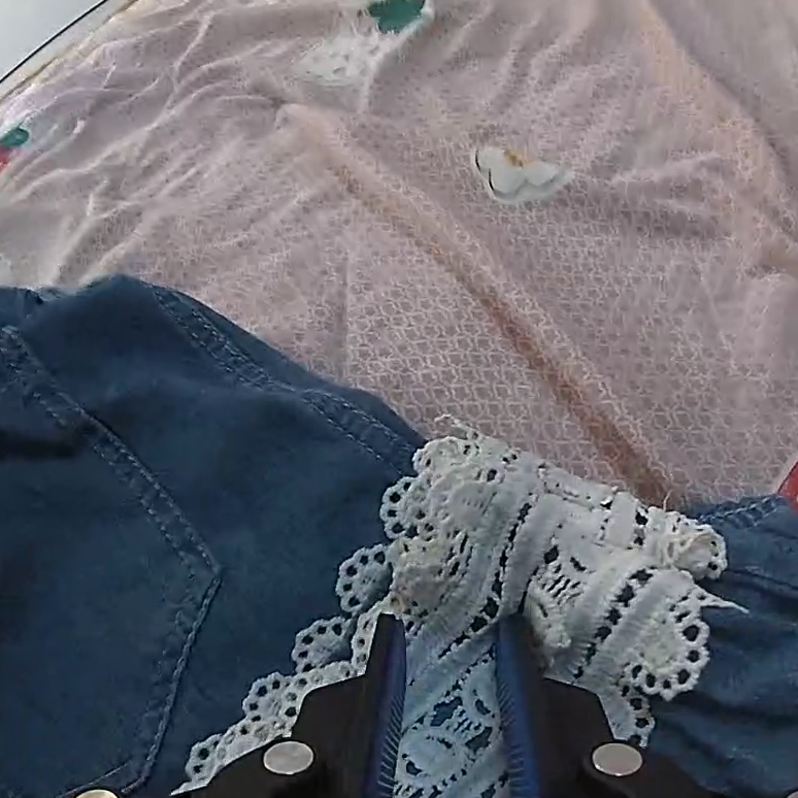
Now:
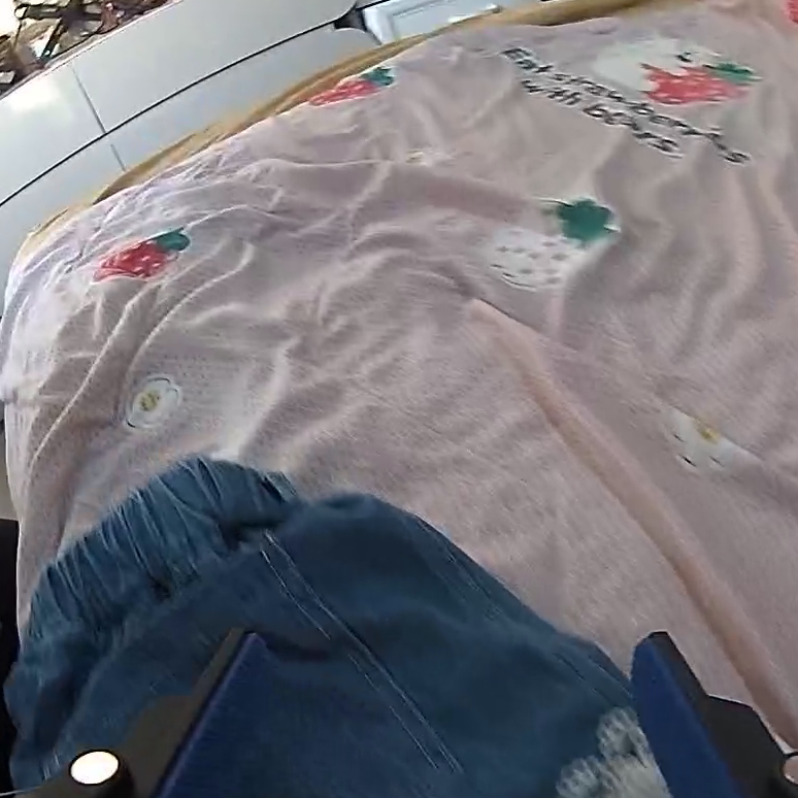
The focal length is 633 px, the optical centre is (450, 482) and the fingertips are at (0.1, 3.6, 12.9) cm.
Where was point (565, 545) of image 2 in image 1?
[352, 300]
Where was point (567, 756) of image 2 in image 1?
[348, 544]
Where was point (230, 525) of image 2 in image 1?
out of view
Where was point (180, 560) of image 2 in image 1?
out of view
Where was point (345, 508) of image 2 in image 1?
[91, 290]
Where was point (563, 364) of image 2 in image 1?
[361, 131]
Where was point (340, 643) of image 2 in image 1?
[83, 432]
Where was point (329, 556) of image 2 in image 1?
[71, 340]
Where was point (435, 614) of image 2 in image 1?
[181, 383]
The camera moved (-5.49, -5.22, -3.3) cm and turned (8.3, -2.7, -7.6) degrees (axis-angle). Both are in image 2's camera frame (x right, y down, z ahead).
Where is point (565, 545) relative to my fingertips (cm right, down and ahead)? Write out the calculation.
In image 1: (352, 300)
Lens distortion: small
Without the rotation = (352, 300) rotated by (-8.3, 2.7, 7.6) degrees = (403, 388)
Parallax in x = 403 − 565 = -162 px
Pixels from centre = 403 − 450 = -47 px
Depth = (focal length × move right − pixels from centre × move ahead) ÷ parallax = (633 × (-5.49) − (-47) × (-3.3)) ÷ (-162) = (-3475.17 − 155.1) ÷ (-162) = -3630.27 ÷ (-162) = 22.4 cm
Right of the camera = (x − centre x) × depth ÷ focal length = (565 − 450) × 22.4 ÷ 633 = 4.1 cm
Down from the camera = (y − centre y) × depth ÷ focal length = (545 − 482) × 22.4 ÷ 633 = 2.2 cm
From the fingertips = (right, down, depth) − fingertips = (4.1, 2.2, 22.4) − (0.1, 3.6, 12.9) = (4.0, -1.4, 9.5) cm
Would the fingertips close on that exact spot? no
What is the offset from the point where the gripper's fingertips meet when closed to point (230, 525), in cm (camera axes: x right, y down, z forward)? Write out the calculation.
In image 1: out of view, so can't triangulate
Depth by eye ≈ 19.2 cm
Right of the camera ≈ -7.0 cm
Down from the camera ≈ 1.4 cm
From the fingertips = (right, down, depth) − fingertips = (-7.0, 1.4, 19.2) − (0.1, 3.6, 12.9) = (-7.1, -2.2, 6.3) cm
Would the fingertips close on that exact spot? no
